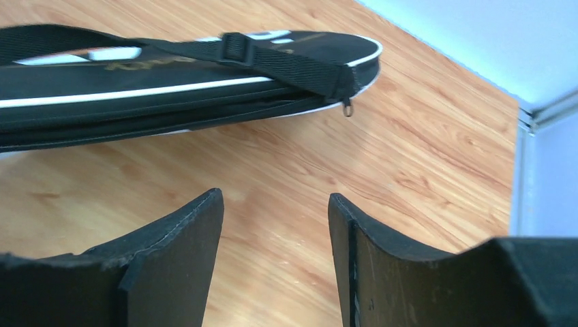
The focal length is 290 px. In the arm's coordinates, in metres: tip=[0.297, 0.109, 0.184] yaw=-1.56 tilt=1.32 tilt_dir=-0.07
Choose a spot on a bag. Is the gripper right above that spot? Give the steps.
Bag: pixel (131, 88)
Where the gripper would land: (235, 246)
Offset right in the image: about -0.076 m
Offset up in the image: about 0.050 m
Image right, in the arm's axes = (cos(yaw), sin(yaw)) = (cos(-1.56), sin(-1.56)) = (0.011, -1.000)
Image up, in the arm's axes = (-sin(yaw), cos(yaw)) = (1.000, 0.011)
Move = offset right * image right + offset up * image up = -0.076 * (0.011, -1.000) + 0.050 * (1.000, 0.011) = (0.049, 0.077) m
New position = tip + move = (0.297, 0.109) + (0.049, 0.077) = (0.346, 0.186) m
Distance to move = sqrt(0.049^2 + 0.077^2) = 0.091 m
Lined up (within 0.02 m)? 0.091 >= 0.02, so no
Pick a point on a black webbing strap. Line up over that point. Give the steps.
Black webbing strap: pixel (28, 41)
Where the gripper would land: (235, 246)
Offset right in the image: about -0.147 m
Offset up in the image: about 0.092 m
Image right, in the arm's axes = (cos(yaw), sin(yaw)) = (cos(-1.56), sin(-1.56)) = (0.011, -1.000)
Image up, in the arm's axes = (-sin(yaw), cos(yaw)) = (1.000, 0.011)
Move = offset right * image right + offset up * image up = -0.147 * (0.011, -1.000) + 0.092 * (1.000, 0.011) = (0.090, 0.148) m
New position = tip + move = (0.297, 0.109) + (0.090, 0.148) = (0.387, 0.257) m
Distance to move = sqrt(0.090^2 + 0.148^2) = 0.173 m
Lined up before moving (within 0.02 m)? 0.173 >= 0.02, so no
